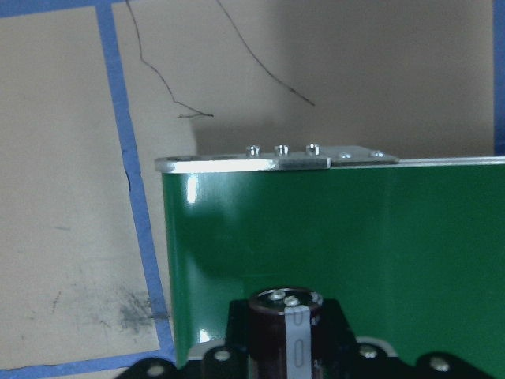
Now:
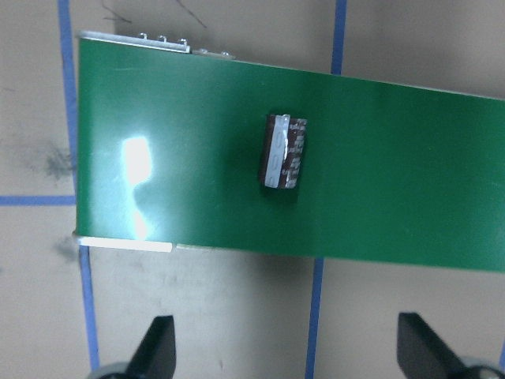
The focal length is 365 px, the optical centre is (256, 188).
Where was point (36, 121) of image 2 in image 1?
[102, 263]
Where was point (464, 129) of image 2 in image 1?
out of view
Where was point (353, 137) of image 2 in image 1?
out of view
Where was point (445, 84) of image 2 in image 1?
out of view
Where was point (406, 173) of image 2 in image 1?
out of view
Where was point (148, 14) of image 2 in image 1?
[234, 101]
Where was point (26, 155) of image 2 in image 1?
[93, 308]
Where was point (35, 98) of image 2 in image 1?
[98, 234]
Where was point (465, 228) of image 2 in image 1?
out of view
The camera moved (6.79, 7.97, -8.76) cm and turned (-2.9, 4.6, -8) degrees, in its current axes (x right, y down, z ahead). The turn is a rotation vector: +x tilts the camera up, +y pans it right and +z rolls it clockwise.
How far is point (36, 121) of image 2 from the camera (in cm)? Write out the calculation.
Match in image 1: (102, 263)
Lens distortion: small
With the camera's turn undone = (102, 263) rotated by (2.9, -4.6, 8) degrees = (60, 222)
Disparity in y = 222 - 121 = 101 px
Pixels from centre = 222 - 188 = 34 px
Depth = (focal length * move down - pixels from centre * move ahead) / disparity = (365 * 7.97 - 34 * (-8.76)) / 101 = (2909.05 - (-297.84)) / 101 = 3206.89 / 101 = 31.8 cm
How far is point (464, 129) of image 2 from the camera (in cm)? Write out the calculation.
Match in image 1: out of view, so can't triangulate
Estimated depth: about 28.8 cm
